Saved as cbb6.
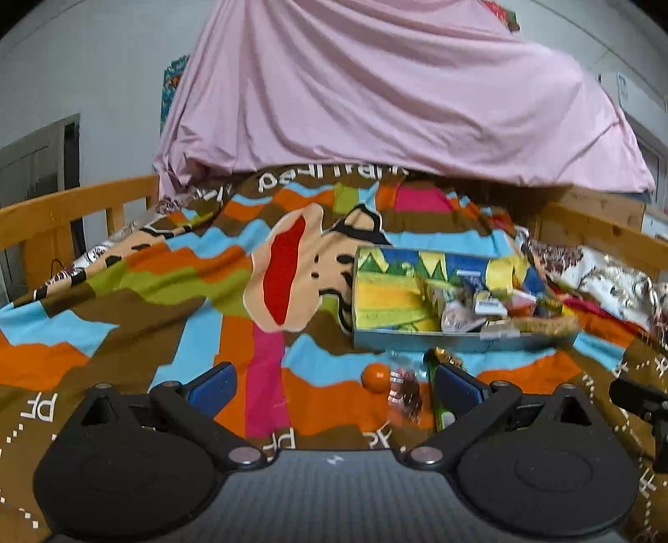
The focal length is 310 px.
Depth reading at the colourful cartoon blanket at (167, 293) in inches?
Roughly 13.2 in.
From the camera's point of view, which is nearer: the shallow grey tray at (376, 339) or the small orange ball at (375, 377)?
It looks like the small orange ball is nearer.
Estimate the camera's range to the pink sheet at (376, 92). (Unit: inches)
Its depth is about 28.9 in.
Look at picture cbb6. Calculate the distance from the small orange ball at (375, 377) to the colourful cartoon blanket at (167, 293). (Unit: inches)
It comes to 10.3 in.
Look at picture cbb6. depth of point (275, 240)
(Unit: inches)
Its depth is about 20.0 in.
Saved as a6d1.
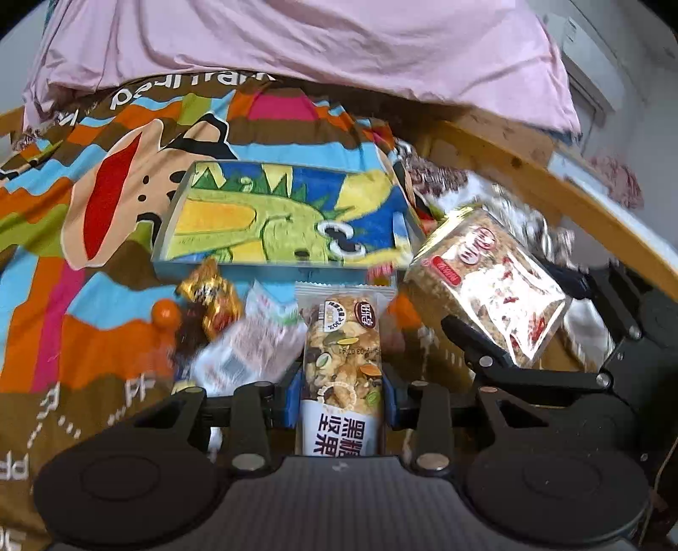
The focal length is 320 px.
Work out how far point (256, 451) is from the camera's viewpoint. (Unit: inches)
Estimated at 2.5 in.
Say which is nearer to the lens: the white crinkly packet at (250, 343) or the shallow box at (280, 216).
I'd say the white crinkly packet.
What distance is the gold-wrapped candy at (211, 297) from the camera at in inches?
Roughly 10.7 in.
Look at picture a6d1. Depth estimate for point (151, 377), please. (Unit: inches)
Looks like 8.4 in.
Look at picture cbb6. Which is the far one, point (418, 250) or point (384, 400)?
point (418, 250)
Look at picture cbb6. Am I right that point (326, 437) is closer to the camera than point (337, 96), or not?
Yes.
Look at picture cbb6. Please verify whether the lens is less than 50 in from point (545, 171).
Yes.
